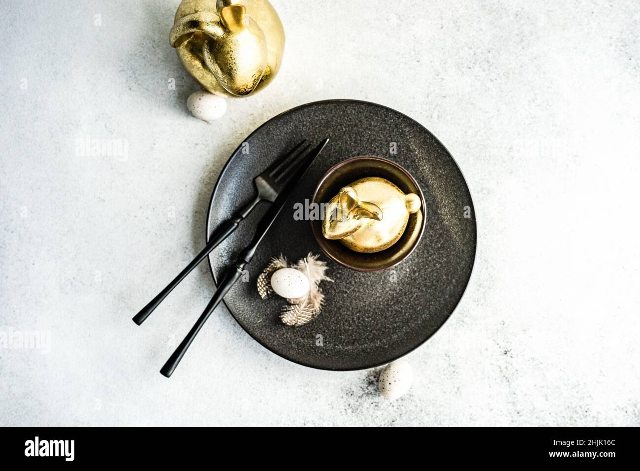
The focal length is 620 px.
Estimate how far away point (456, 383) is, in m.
0.568
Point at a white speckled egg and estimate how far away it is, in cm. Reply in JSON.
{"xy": [206, 106], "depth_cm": 53.7}
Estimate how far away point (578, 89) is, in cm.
57.0
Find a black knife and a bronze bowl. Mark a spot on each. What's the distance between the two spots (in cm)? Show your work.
Black knife: at (240, 260), depth ≈ 51.9 cm
Bronze bowl: at (344, 180), depth ≈ 51.2 cm
Gap in the image plane ≈ 11.0 cm
Depth gap = 51.9 - 51.2 = 0.7 cm
Straight-line distance = √(gap in the image plane² + depth gap²) = √(11.0² + 0.7²) = 11.0 cm
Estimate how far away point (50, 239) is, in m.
0.567
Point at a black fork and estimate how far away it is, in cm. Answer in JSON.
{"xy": [229, 225], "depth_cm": 52.2}
